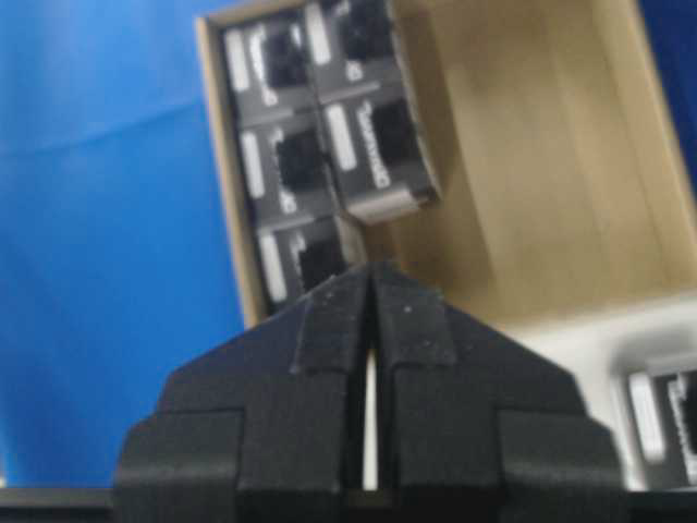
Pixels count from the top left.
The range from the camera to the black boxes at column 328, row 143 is 38 centimetres.
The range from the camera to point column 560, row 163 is 40 centimetres.
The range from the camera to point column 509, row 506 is 8 centimetres.
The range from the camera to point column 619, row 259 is 39 centimetres.
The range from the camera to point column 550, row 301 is 40 centimetres.
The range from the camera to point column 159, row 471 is 8 centimetres.
